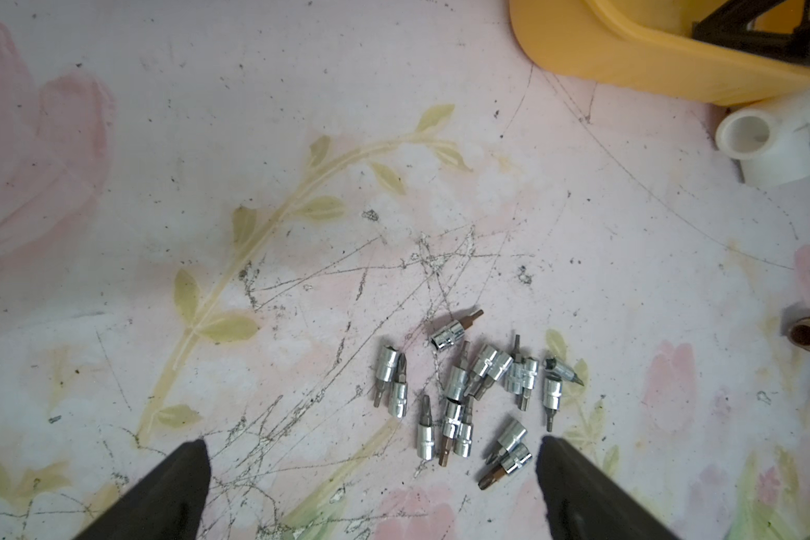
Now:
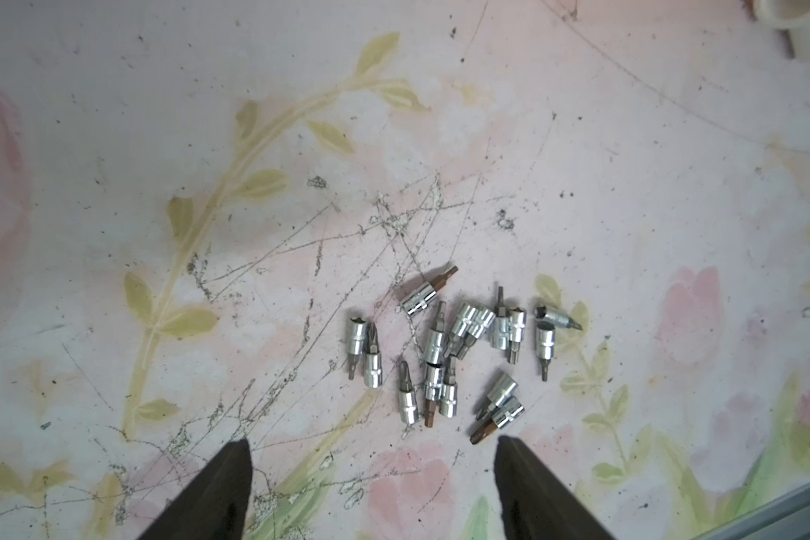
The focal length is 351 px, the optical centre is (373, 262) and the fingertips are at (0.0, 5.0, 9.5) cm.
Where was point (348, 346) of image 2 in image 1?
[379, 372]
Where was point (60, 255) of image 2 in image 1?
[119, 242]
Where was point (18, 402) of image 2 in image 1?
[32, 388]
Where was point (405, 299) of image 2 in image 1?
[435, 334]
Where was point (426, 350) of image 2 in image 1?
[448, 386]
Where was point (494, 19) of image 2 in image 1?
[528, 110]
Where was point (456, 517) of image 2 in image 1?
out of view
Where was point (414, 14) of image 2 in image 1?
[468, 93]
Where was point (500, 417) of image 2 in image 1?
[509, 463]
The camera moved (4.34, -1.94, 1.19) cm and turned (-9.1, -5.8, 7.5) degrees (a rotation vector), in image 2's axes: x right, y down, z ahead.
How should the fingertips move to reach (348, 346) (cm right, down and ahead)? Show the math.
Match in image 1: (379, 372)
Lens distortion: small
With the camera's turn undone = (379, 372) rotated by (9.1, 5.8, -7.5) degrees = (424, 310)
Parallax in x = 424 − 348 = 76 px
Pixels from centre = 424 − 373 = 51 px
Depth = (focal length × move right − pixels from centre × move ahead) / parallax = (351 × 4.34 − 51 × 1.19) / 76 = (1523.34 − 60.69) / 76 = 1462.65 / 76 = 19.2 cm
Right of the camera ≈ -1.3 cm
Down from the camera ≈ 4.3 cm
Offset = (right, down, depth) − fingertips = (-1.3, 4.3, 19.2) − (0.0, 5.0, 9.5) = (-1.3, -0.7, 9.7) cm
Would closing now pinch that exact spot? no
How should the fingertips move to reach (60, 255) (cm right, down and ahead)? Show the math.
Match in image 1: (119, 242)
Lens distortion: small
With the camera's turn undone = (119, 242) rotated by (9.1, 5.8, -7.5) degrees = (163, 218)
Parallax in x = 163 − 60 = 103 px
Pixels from centre = 163 − 373 = -210 px
Depth = (focal length × move right − pixels from centre × move ahead) / parallax = (351 × 4.34 − (-210) × 1.19) / 103 = (1523.34 − (-249.9)) / 103 = 1773.24 / 103 = 17.2 cm
Right of the camera = (x − centre x) × depth / focal length = (60 − 373) × 17.2 / 351 = -15.3 cm
Down from the camera = (y − centre y) × depth / focal length = (255 − 262) × 17.2 / 351 = -0.3 cm
Offset = (right, down, depth) − fingertips = (-15.3, -0.3, 17.2) − (0.0, 5.0, 9.5) = (-15.3, -5.3, 7.7) cm
Would closing now pinch that exact spot? no
